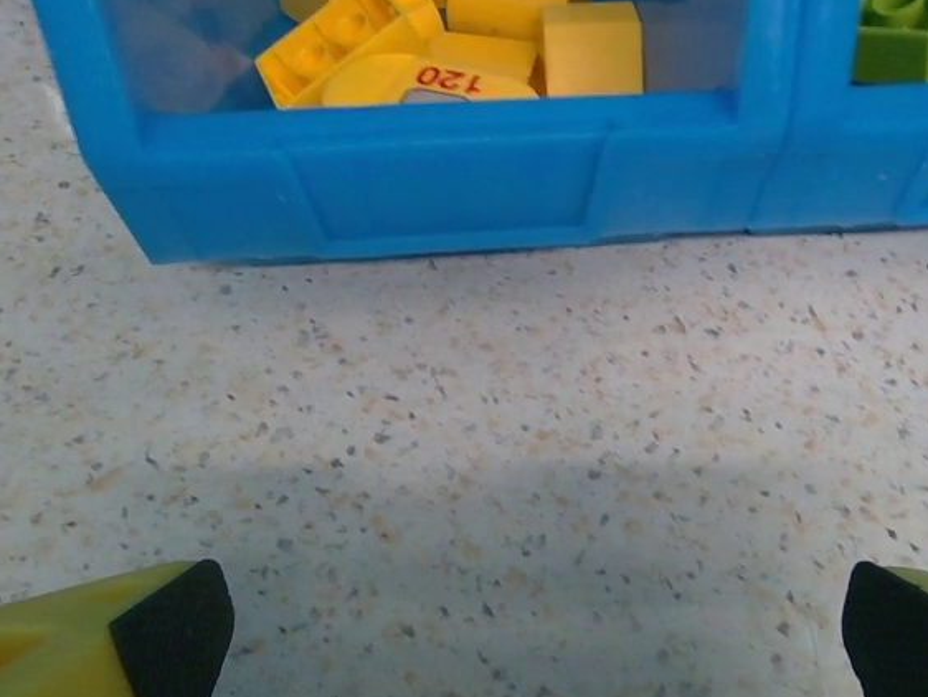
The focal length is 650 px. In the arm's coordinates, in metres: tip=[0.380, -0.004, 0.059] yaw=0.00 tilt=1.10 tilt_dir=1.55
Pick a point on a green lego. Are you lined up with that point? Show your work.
Green lego: at (917, 10)
Where the gripper would land if lowered vertically: (527, 666)
Gap right in the image ≈ 0.108 m
Gap up in the image ≈ 0.161 m
Image right, in the arm's axes = (cos(yaw), sin(yaw)) = (cos(0.00), sin(0.00)) = (1.000, 0.000)
Image up, in the arm's axes = (-sin(yaw), cos(yaw)) = (0.000, 1.000)
Move = gap right · image right + gap up · image up = 0.108 · (1.000, 0.000) + 0.161 · (0.000, 1.000) = (0.108, 0.161) m
Target = tip + move = (0.380, -0.004) + (0.108, 0.161) = (0.488, 0.157) m
Distance to move = √(0.108² + 0.161²) = 0.194 m
Lined up (within 0.02 m)? 0.194 ≥ 0.02, so no
